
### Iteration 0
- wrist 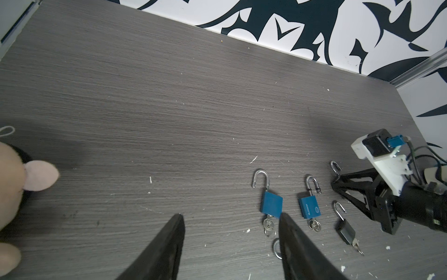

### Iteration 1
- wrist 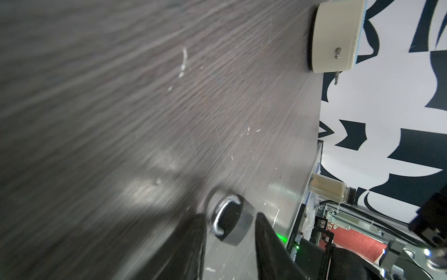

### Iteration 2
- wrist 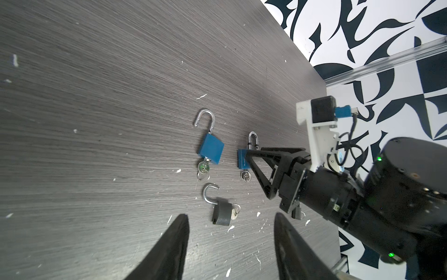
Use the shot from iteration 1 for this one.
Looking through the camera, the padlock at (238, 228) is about 11.4 centimetres away.
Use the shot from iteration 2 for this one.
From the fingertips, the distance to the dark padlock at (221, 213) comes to 16.1 centimetres.
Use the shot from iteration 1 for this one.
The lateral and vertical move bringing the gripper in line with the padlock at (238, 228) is 0.8 centimetres right and 2.1 centimetres down.
